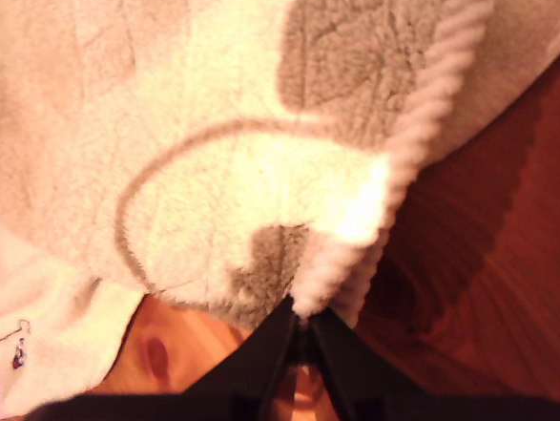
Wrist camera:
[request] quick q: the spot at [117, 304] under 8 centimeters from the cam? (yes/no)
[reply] No
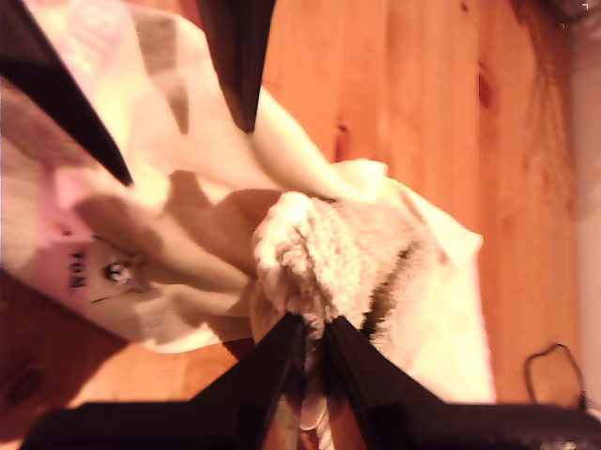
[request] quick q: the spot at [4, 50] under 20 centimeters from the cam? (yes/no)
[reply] Yes
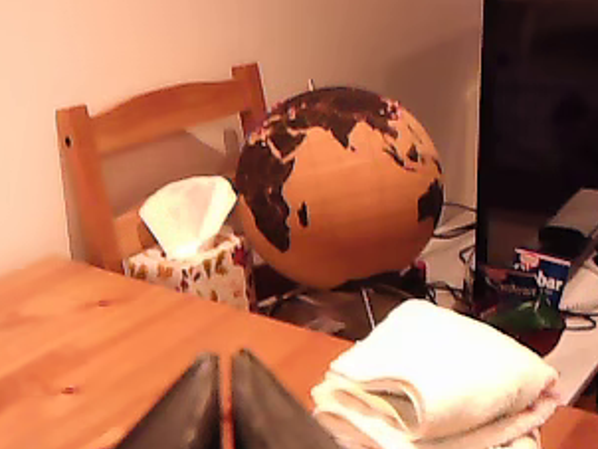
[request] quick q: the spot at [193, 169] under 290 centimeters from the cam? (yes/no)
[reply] Yes
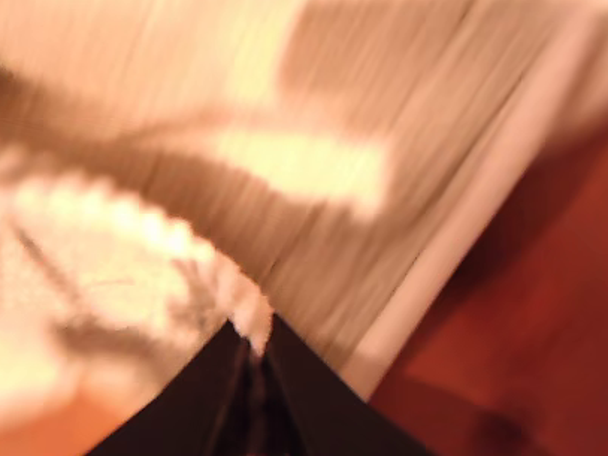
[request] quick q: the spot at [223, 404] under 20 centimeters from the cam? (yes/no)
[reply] Yes
